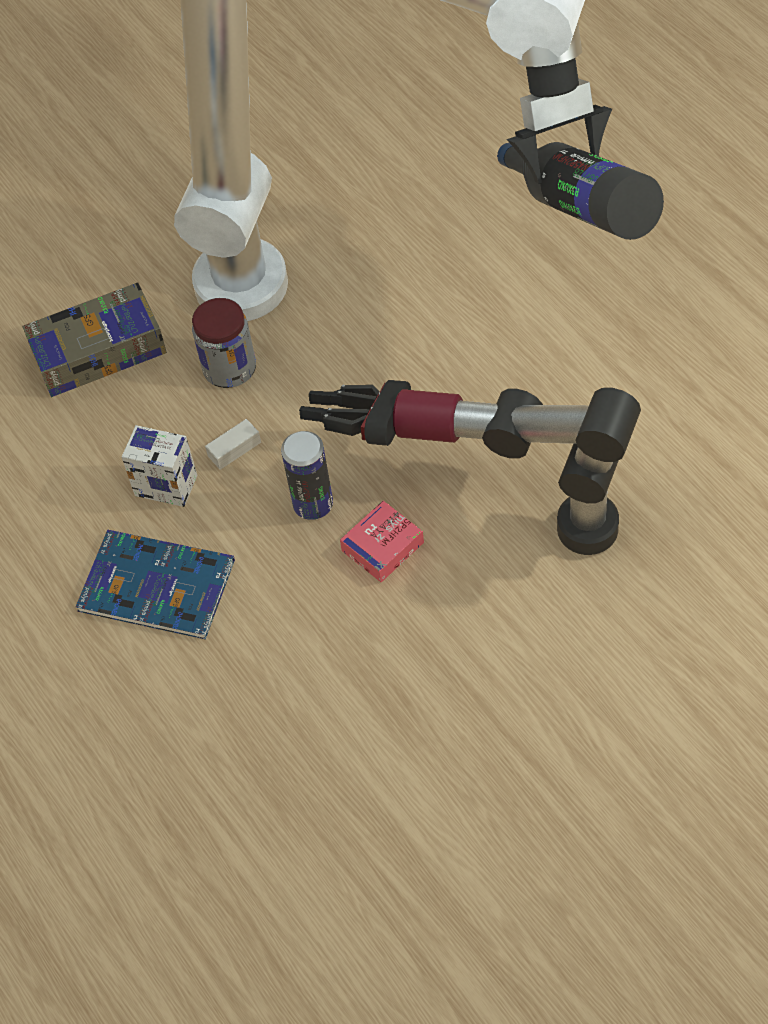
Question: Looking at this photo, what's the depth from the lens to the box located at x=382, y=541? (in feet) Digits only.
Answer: 7.7

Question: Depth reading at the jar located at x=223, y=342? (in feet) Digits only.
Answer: 8.0

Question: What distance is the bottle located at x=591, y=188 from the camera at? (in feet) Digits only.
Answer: 7.0

